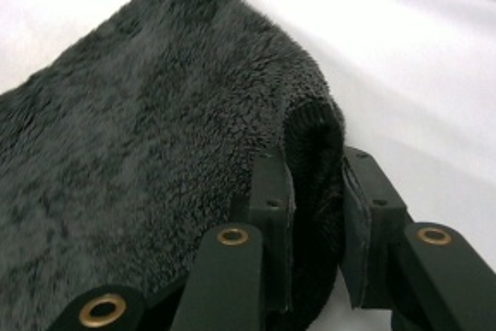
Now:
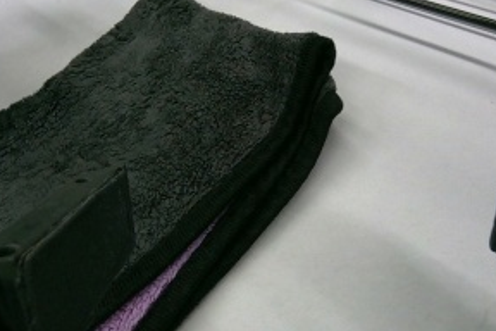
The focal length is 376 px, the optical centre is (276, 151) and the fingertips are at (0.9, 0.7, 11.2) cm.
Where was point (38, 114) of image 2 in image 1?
[11, 127]
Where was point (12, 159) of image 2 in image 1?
out of view
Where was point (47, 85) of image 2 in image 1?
[30, 83]
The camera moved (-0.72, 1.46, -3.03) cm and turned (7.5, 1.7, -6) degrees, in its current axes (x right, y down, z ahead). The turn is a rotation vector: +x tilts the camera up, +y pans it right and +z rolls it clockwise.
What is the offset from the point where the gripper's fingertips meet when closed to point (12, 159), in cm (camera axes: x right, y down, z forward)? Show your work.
In image 1: out of view, so can't triangulate
Depth ~ 17.6 cm
Right of the camera = (x - centre x) * depth / focal length = (12 - 276) * 17.6 / 376 = -12.4 cm
Down from the camera = (y - centre y) * depth / focal length = (159 - 151) * 17.6 / 376 = 0.4 cm
Offset = (right, down, depth) - fingertips = (-12.4, 0.4, 17.6) - (0.9, 0.7, 11.2) = (-13.3, -0.3, 6.4) cm
If I closed now, would that point be between the fingertips? no
